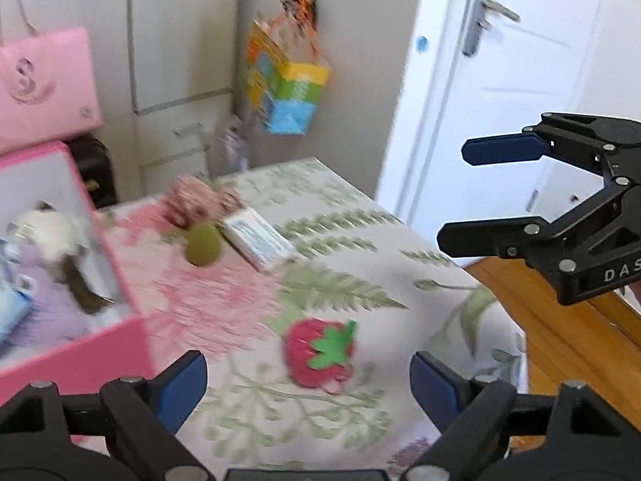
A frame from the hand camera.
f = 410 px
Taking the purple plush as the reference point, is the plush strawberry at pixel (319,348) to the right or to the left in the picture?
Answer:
Right.
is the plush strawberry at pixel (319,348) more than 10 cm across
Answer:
No.
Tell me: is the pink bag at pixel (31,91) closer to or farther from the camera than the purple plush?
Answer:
Farther.
